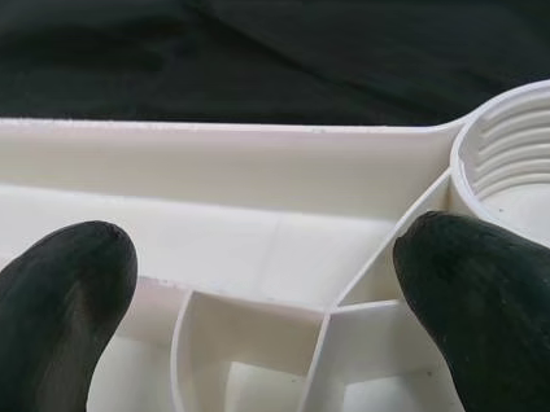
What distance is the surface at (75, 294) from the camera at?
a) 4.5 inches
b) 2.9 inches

b

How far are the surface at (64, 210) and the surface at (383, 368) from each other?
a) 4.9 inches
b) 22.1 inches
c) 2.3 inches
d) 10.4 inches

a

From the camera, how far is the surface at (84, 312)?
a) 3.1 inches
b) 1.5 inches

a

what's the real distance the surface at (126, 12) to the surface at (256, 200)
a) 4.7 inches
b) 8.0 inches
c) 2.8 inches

b

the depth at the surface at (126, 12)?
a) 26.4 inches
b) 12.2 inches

b

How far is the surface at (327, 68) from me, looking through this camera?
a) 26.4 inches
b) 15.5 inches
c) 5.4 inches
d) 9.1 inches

d

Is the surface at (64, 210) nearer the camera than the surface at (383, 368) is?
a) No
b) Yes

a

